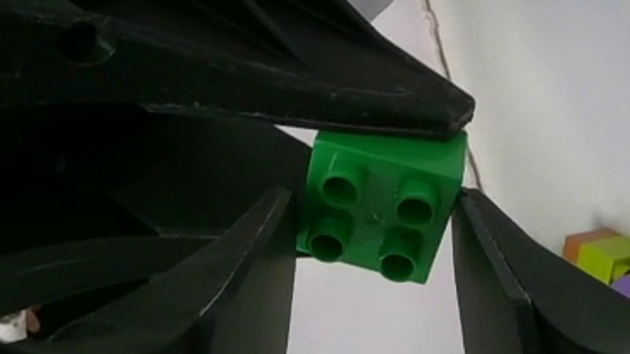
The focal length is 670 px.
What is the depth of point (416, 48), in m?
0.47
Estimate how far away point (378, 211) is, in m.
0.14
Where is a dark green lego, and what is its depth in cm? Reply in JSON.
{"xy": [380, 193], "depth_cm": 14.2}
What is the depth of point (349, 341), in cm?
54.7
